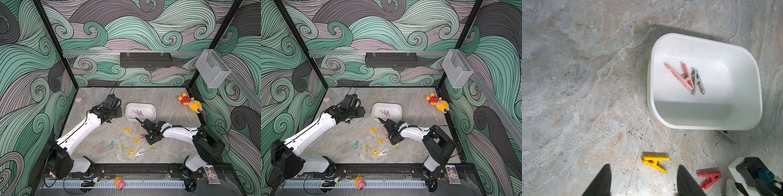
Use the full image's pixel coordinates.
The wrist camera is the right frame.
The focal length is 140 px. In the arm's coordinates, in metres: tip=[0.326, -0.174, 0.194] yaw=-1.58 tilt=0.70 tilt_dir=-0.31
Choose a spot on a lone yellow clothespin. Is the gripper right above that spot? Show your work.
Lone yellow clothespin: pixel (655, 163)
Going straight down, the gripper lands at: (620, 137)
Error right in the image ≈ 0.068 m
Error up in the image ≈ -0.045 m
Image right, in the arm's axes = (cos(yaw), sin(yaw)) = (cos(-1.58), sin(-1.58)) = (-0.009, -1.000)
Image up, in the arm's axes = (-sin(yaw), cos(yaw)) = (1.000, -0.009)
Move = error right · image right + error up · image up = 0.068 · (-0.009, -1.000) + (-0.045) · (1.000, -0.009) = (-0.046, -0.068) m
Goal = tip + move = (0.326, -0.174) + (-0.046, -0.068) = (0.280, -0.242) m
Distance to move = √((-0.046)² + (-0.068)²) = 0.082 m
Lined up (within 0.02 m)? 0.082 ≥ 0.02, so no
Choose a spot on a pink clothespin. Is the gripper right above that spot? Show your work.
Pink clothespin: pixel (679, 76)
Going straight down, the gripper lands at: (620, 137)
Error right in the image ≈ 0.125 m
Error up in the image ≈ 0.121 m
Image right, in the arm's axes = (cos(yaw), sin(yaw)) = (cos(-1.58), sin(-1.58)) = (-0.009, -1.000)
Image up, in the arm's axes = (-sin(yaw), cos(yaw)) = (1.000, -0.009)
Move = error right · image right + error up · image up = 0.125 · (-0.009, -1.000) + 0.121 · (1.000, -0.009) = (0.120, -0.126) m
Goal = tip + move = (0.326, -0.174) + (0.120, -0.126) = (0.446, -0.300) m
Distance to move = √(0.120² + (-0.126)²) = 0.174 m
Lined up (within 0.02 m)? 0.174 ≥ 0.02, so no
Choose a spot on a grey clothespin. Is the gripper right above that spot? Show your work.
Grey clothespin: pixel (698, 81)
Going straight down, the gripper lands at: (620, 137)
Error right in the image ≈ 0.177 m
Error up in the image ≈ 0.115 m
Image right, in the arm's axes = (cos(yaw), sin(yaw)) = (cos(-1.58), sin(-1.58)) = (-0.009, -1.000)
Image up, in the arm's axes = (-sin(yaw), cos(yaw)) = (1.000, -0.009)
Move = error right · image right + error up · image up = 0.177 · (-0.009, -1.000) + 0.115 · (1.000, -0.009) = (0.113, -0.178) m
Goal = tip + move = (0.326, -0.174) + (0.113, -0.178) = (0.439, -0.352) m
Distance to move = √(0.113² + (-0.178)²) = 0.211 m
Lined up (within 0.02 m)? 0.211 ≥ 0.02, so no
